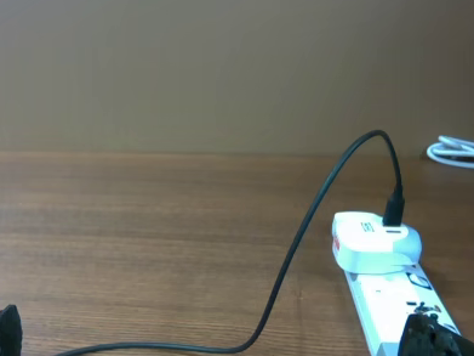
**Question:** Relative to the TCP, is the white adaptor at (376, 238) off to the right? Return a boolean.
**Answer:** true

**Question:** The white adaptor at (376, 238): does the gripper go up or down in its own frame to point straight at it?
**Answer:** down

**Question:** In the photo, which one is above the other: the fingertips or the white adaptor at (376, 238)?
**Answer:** the white adaptor at (376, 238)

